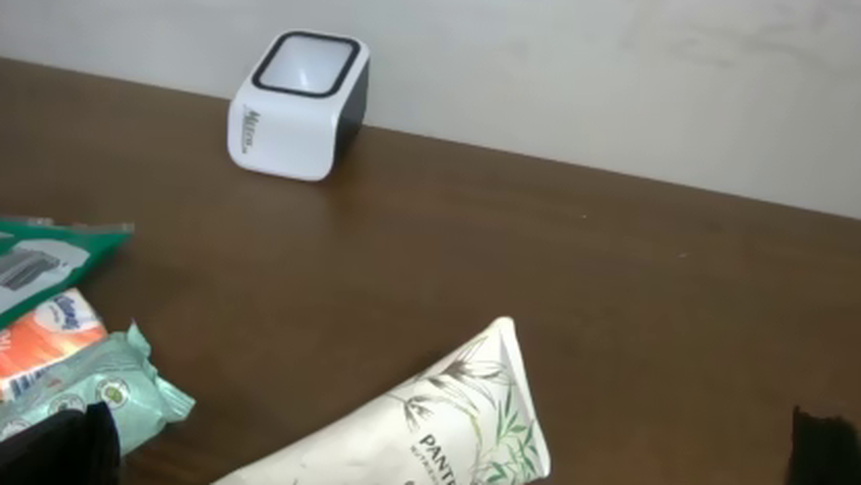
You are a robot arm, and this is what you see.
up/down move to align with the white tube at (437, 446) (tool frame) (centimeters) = down 12
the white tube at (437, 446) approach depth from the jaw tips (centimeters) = 13
